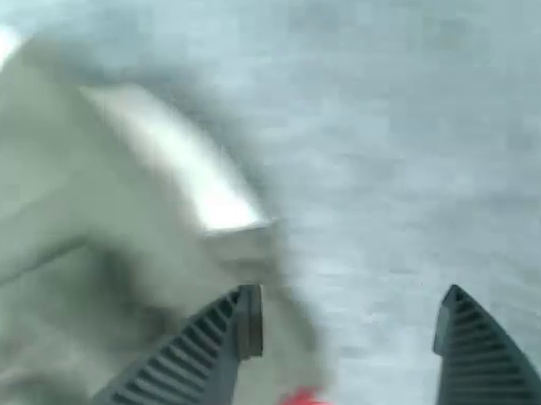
1. I'd like the distance from the camera to the point at (533,141).
a. 14.1 in
b. 8.2 in
b
2. Estimate how far from the lens the dark grey shirt seen at (47,270) is.
a. 6.8 in
b. 12.2 in
a
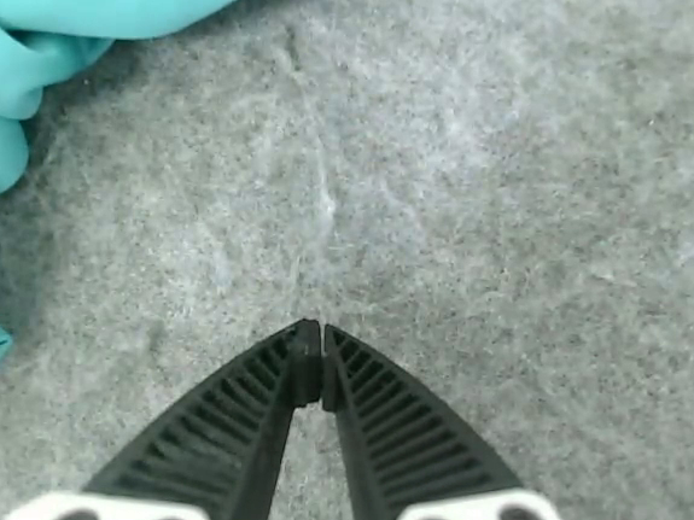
3. I'd like the distance from the camera to the point at (372,440).
a. 2.4 in
b. 3.6 in
b
4. Estimate how far from the lens the point at (604,498) is.
a. 17.3 in
b. 9.5 in
c. 2.8 in
d. 5.2 in
d
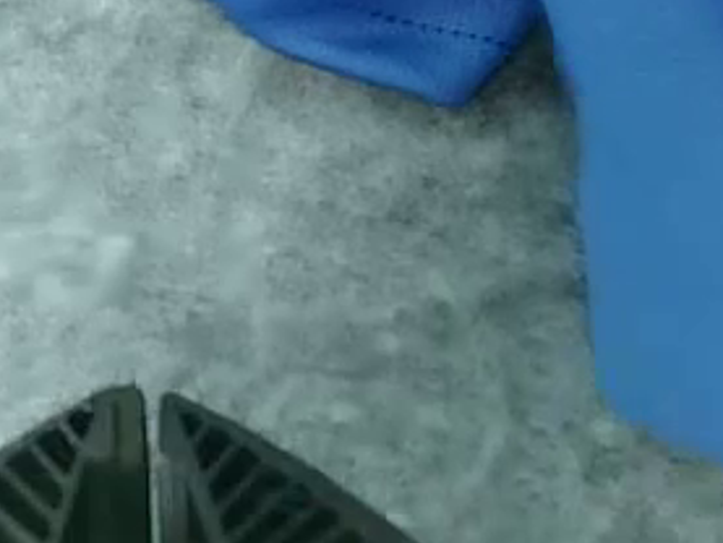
5. I'd like the distance from the camera to the point at (424,197).
a. 11.3 in
b. 31.1 in
c. 6.8 in
d. 18.7 in
c
6. Estimate how far from the lens the point at (87,32) is.
a. 6.8 in
b. 3.2 in
a
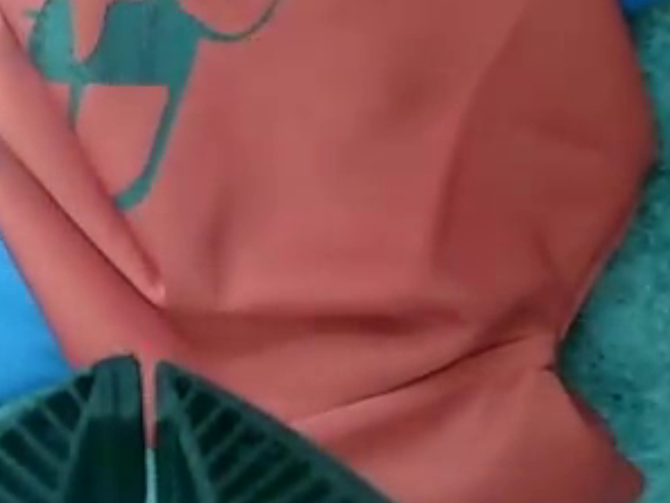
7. I'd like the distance from the camera to the point at (250,37).
a. 3.1 in
b. 8.3 in
c. 13.5 in
d. 5.1 in
b
8. Estimate how far from the lens the point at (55,293) is.
a. 4.6 in
b. 8.4 in
c. 2.5 in
d. 15.3 in
b
